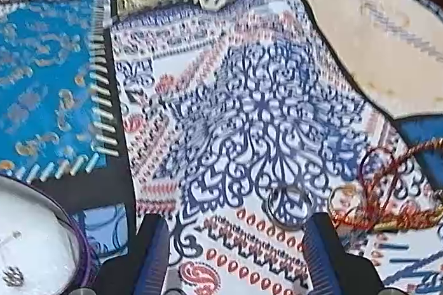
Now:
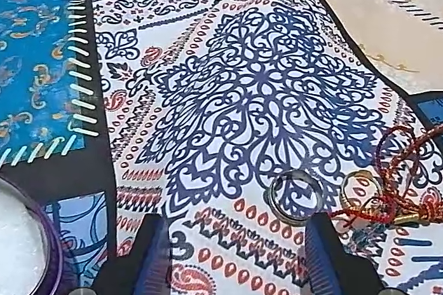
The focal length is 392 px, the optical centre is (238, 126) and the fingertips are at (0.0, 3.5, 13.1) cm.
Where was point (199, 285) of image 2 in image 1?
[206, 278]
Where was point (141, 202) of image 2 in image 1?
[158, 212]
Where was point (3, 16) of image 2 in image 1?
[27, 44]
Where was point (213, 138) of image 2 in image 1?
[219, 158]
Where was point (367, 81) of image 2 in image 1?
[356, 106]
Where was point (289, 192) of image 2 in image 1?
[283, 203]
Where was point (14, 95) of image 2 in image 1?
[41, 117]
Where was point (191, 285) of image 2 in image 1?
[200, 278]
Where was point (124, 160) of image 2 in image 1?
[142, 176]
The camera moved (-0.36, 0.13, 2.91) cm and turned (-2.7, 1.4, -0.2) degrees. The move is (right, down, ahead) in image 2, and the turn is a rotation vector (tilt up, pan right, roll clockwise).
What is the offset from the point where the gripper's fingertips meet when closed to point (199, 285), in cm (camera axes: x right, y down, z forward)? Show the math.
Same point in image 1: (206, 278)
Lens distortion: significant, but it mostly cancels in the depth
Corrected for the turn = (206, 278) rotated by (2.7, -1.4, 0.2) degrees = (196, 257)
Disparity in y = 257 − 285 = -28 px
Pixels from centre = 257 − 126 = 131 px
Depth = (focal length × move down − pixels from centre × move ahead) ÷ disparity = (392 × 0.13 − 131 × 2.91) ÷ (-28) = (50.96 − 381.21) ÷ (-28) = -330.25 ÷ (-28) = 11.8 cm
Right of the camera ≈ -1.3 cm
Down from the camera ≈ 5.1 cm
Offset = (right, down, depth) − fingertips = (-1.3, 5.1, 11.8) − (0.0, 3.5, 13.1) = (-1.3, 1.6, -1.3) cm
Between the fingers? maybe
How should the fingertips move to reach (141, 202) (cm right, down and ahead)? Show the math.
Same point in image 1: (158, 212)
Lens distortion: small
Corrected for the turn = (158, 212) rotated by (2.7, -1.4, 0.2) degrees = (148, 193)
Disparity in y = 193 − 202 = -9 px, too small to triangulate
Depth ≈ 16.0 cm
Right of the camera ≈ -4.1 cm
Down from the camera ≈ 3.2 cm
Offset = (right, down, depth) − fingertips = (-4.1, 3.2, 16.0) − (0.0, 3.5, 13.1) = (-4.1, -0.3, 2.9) cm
Between the fingers? no
